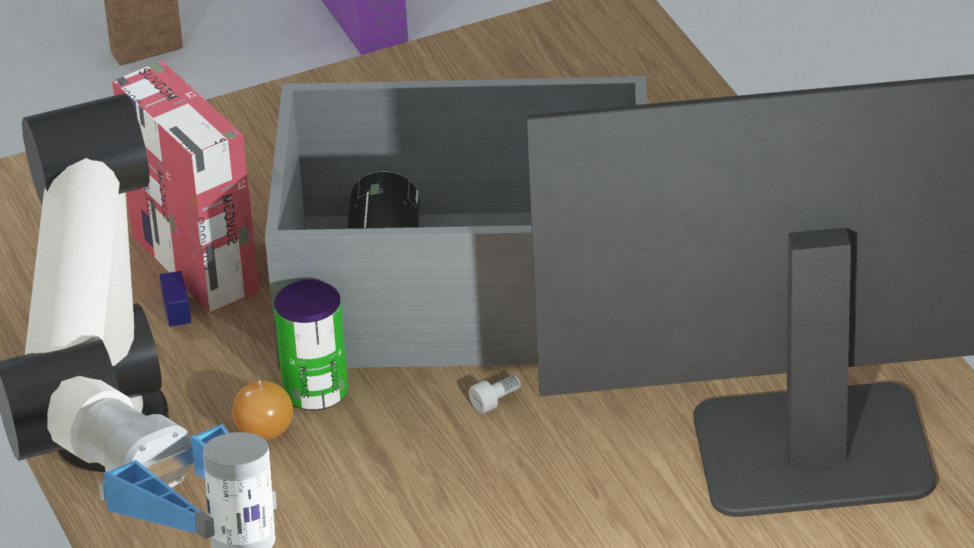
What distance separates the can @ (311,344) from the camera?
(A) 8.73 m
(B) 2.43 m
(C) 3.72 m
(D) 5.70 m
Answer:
C
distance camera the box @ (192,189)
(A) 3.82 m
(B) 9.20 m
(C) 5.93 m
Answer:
A
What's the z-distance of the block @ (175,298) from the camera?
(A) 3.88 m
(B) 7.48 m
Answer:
A
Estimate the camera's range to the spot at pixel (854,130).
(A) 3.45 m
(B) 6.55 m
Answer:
A
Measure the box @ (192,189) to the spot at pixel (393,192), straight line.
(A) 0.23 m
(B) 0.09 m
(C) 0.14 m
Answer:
A
